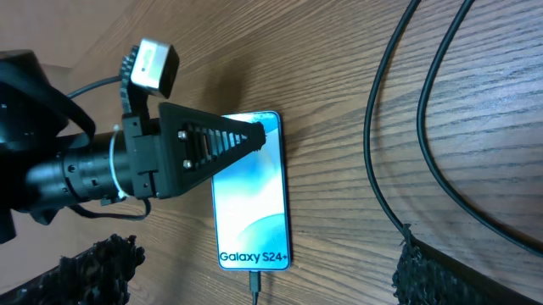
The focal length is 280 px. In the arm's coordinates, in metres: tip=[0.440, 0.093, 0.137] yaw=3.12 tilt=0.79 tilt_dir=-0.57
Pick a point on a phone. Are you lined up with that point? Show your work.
Phone: at (249, 185)
Going straight down, the gripper lands at: (397, 191)
Offset right in the image ≈ -0.139 m
Offset up in the image ≈ -0.010 m, ignoring height (the point only appears above the landing spot because of the viewpoint)
Image right, in the arm's axes = (cos(yaw), sin(yaw)) = (cos(3.12), sin(3.12)) = (-1.000, 0.022)
Image up, in the arm's axes = (-sin(yaw), cos(yaw)) = (-0.022, -1.000)
Move = offset right × image right + offset up × image up = -0.139 × (-1.000, 0.022) + (-0.010) × (-0.022, -1.000) = (0.139, 0.007) m
Goal = tip + move = (0.440, 0.093) + (0.139, 0.007) = (0.579, 0.100) m
Length of the move = √(0.139² + 0.007²) = 0.139 m
Lined up (within 0.02 m)? 0.139 ≥ 0.02, so no
